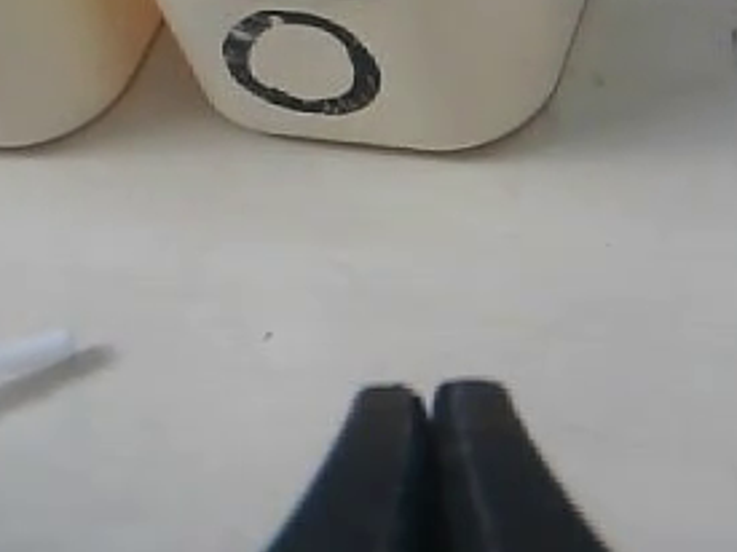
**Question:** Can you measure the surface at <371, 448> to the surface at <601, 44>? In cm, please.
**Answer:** Somewhere around 46.3 cm.

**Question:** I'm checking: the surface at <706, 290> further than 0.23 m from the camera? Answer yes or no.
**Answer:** yes

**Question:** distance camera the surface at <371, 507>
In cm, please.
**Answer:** Roughly 9.5 cm.

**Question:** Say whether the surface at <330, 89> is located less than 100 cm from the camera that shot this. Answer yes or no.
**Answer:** yes

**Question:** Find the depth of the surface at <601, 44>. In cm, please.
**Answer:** The depth is 54.3 cm.

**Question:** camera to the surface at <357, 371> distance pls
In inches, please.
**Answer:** Approximately 18.5 in.

